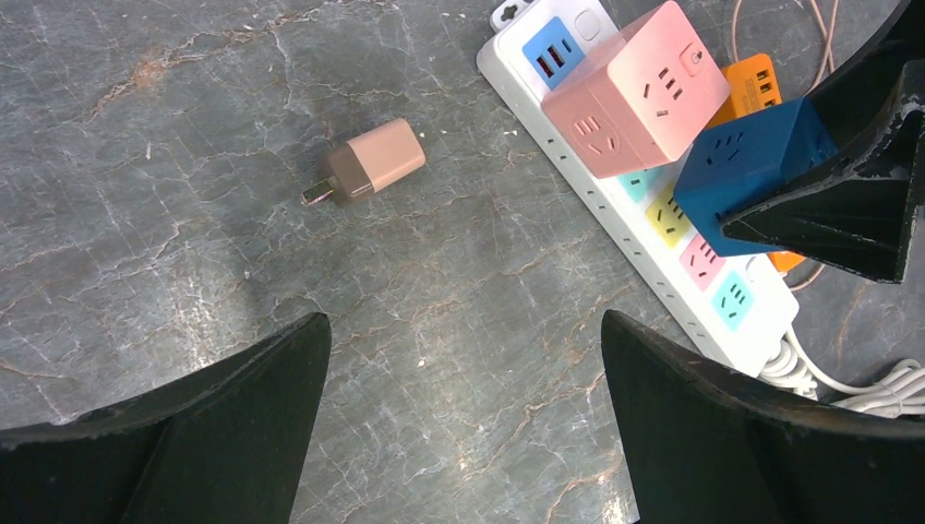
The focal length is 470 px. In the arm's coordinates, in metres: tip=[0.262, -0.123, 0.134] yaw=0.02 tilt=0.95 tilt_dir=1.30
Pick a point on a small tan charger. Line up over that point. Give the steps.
Small tan charger: at (371, 163)
Spot straight below the gripper: (382, 298)
Error right in the image ≈ -0.015 m
Error up in the image ≈ 0.066 m
Image right, in the arm's axes = (cos(yaw), sin(yaw)) = (cos(0.02), sin(0.02)) = (1.000, 0.020)
Image up, in the arm's axes = (-sin(yaw), cos(yaw)) = (-0.020, 1.000)
Move = error right · image right + error up · image up = -0.015 · (1.000, 0.020) + 0.066 · (-0.020, 1.000) = (-0.016, 0.066) m
New position = tip + move = (0.262, -0.123) + (-0.016, 0.066) = (0.246, -0.057) m
Length of the move = √((-0.016)² + 0.066²) = 0.068 m
Lined up already (within 0.02 m)? 0.068 ≥ 0.02, so no
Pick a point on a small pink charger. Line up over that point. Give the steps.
Small pink charger: at (634, 104)
Spot straight below the gripper: (382, 298)
Error right in the image ≈ 0.100 m
Error up in the image ≈ 0.093 m
Image right, in the arm's axes = (cos(yaw), sin(yaw)) = (cos(0.02), sin(0.02)) = (1.000, 0.020)
Image up, in the arm's axes = (-sin(yaw), cos(yaw)) = (-0.020, 1.000)
Move = error right · image right + error up · image up = 0.100 · (1.000, 0.020) + 0.093 · (-0.020, 1.000) = (0.098, 0.095) m
New position = tip + move = (0.262, -0.123) + (0.098, 0.095) = (0.360, -0.028) m
Length of the move = √(0.098² + 0.095²) = 0.136 m
Lined up already (within 0.02 m)? 0.136 ≥ 0.02, so no
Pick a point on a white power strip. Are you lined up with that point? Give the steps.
White power strip: at (727, 297)
Spot straight below the gripper: (382, 298)
Error right in the image ≈ 0.237 m
Error up in the image ≈ -0.005 m
Image right, in the arm's axes = (cos(yaw), sin(yaw)) = (cos(0.02), sin(0.02)) = (1.000, 0.020)
Image up, in the arm's axes = (-sin(yaw), cos(yaw)) = (-0.020, 1.000)
Move = error right · image right + error up · image up = 0.237 · (1.000, 0.020) + (-0.005) · (-0.020, 1.000) = (0.237, 0.000) m
New position = tip + move = (0.262, -0.123) + (0.237, 0.000) = (0.499, -0.123) m
Length of the move = √(0.237² + 0.000²) = 0.237 m
Lined up (within 0.02 m)? 0.237 ≥ 0.02, so no
